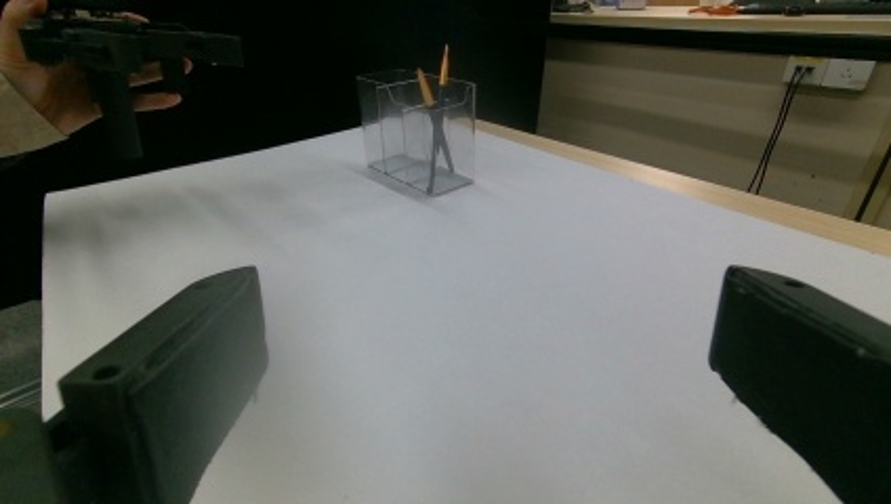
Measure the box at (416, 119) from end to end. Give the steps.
Physical span ≈ 12.1 cm
Edges: (416, 74), (416, 187)
Apparent span = 187 - 74 = 113 px
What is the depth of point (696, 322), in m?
0.28
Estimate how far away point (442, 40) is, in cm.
108.5
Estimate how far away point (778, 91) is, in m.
1.26
